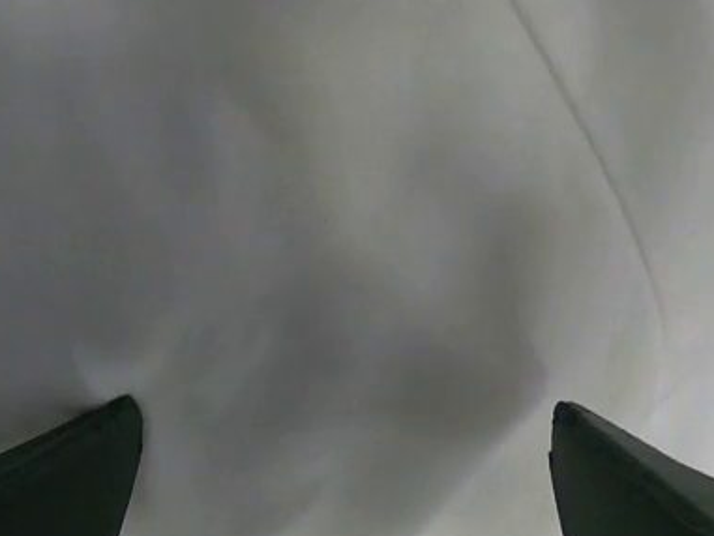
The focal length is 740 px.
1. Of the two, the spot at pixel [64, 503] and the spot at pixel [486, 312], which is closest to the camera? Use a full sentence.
Between the spot at pixel [64, 503] and the spot at pixel [486, 312], the lens is nearest to the spot at pixel [64, 503].
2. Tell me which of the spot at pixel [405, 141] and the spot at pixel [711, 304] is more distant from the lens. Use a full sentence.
Of the spot at pixel [405, 141] and the spot at pixel [711, 304], the one farther from the camera is the spot at pixel [711, 304].
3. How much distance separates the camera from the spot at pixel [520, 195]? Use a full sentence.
The spot at pixel [520, 195] is at a depth of 15.6 cm.
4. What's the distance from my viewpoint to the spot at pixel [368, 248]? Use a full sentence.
As far as I can tell, the spot at pixel [368, 248] is 15.0 cm from the camera.
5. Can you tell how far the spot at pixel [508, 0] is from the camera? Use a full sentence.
The image puts the spot at pixel [508, 0] at a depth of 13.3 cm.
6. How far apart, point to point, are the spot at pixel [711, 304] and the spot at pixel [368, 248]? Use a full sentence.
Measured point to point, the spot at pixel [711, 304] and the spot at pixel [368, 248] are 10.9 cm apart.
